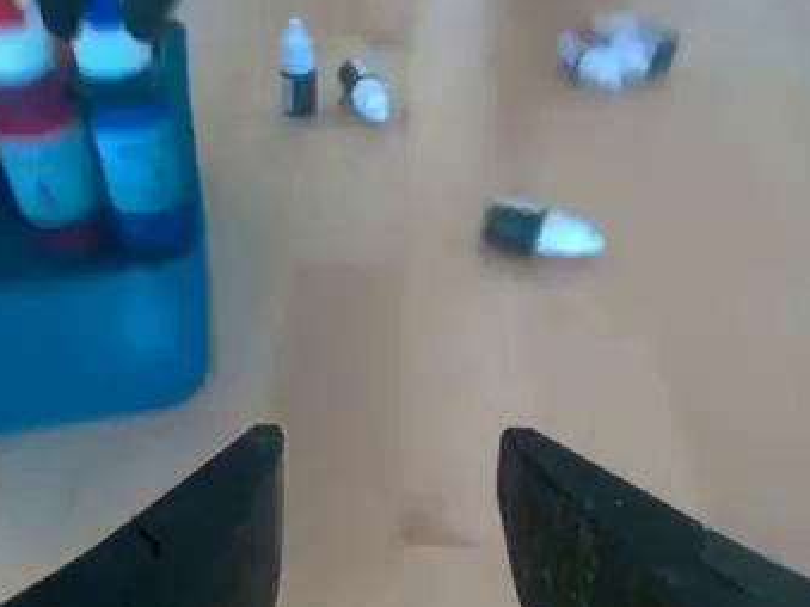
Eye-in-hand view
Q: Relative to the hand, does the tray at 53,297 fall on the left or right?
(a) right
(b) left
A: (b)
Q: How far ahead, along the approach direction, is the tray at 53,297 from the gripper fingers?
(a) 3.5 cm
(b) 11.4 cm
(c) 7.7 cm
(d) 5.2 cm
A: (b)
